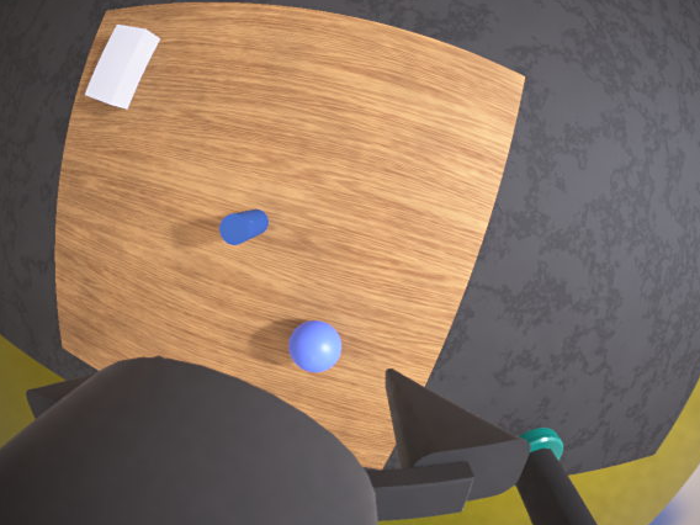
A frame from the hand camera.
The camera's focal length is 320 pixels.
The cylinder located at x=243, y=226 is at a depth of 20.4 cm.
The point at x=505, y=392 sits 28.4 cm from the camera.
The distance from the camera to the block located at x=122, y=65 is 19.7 cm.
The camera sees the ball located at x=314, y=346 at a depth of 23.1 cm.
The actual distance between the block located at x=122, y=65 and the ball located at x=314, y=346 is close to 30.2 cm.
